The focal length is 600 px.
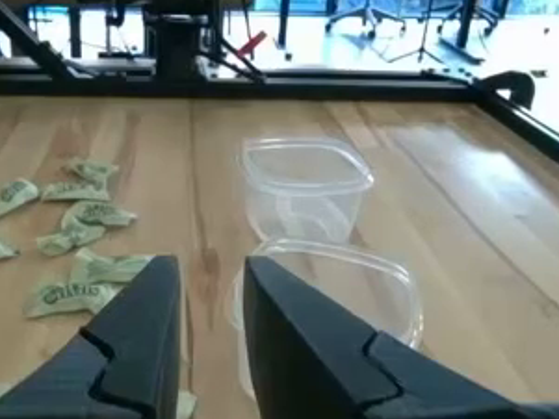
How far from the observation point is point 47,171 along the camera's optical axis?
0.512 metres

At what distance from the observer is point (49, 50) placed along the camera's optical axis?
27.55 inches

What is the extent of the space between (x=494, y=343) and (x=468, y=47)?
4014mm

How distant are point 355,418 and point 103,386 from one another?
27 mm

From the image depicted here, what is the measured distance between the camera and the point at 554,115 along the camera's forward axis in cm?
356.5

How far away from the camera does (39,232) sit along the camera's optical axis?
0.422 metres

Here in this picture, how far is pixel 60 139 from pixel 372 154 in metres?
0.309

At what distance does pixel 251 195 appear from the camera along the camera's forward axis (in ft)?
1.388

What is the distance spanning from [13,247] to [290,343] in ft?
1.204

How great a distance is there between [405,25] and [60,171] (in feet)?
12.855

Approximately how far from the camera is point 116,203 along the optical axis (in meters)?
0.473

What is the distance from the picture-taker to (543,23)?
4.304m

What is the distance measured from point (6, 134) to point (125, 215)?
22.1cm

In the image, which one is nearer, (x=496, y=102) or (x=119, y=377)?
(x=119, y=377)

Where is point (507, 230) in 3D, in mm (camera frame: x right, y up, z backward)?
(168, -15, -496)

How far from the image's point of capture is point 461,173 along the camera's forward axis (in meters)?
0.589

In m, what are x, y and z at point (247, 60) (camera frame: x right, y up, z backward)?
(-0.041, 0.188, -0.762)

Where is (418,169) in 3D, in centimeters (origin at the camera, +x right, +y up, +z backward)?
(12.4, 3.7, -59.0)

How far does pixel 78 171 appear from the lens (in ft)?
1.691

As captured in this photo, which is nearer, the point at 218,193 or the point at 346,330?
the point at 346,330

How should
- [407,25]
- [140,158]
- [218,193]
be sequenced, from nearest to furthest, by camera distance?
[218,193], [140,158], [407,25]

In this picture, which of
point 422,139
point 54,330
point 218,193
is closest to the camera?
point 54,330

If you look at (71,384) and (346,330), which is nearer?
(71,384)
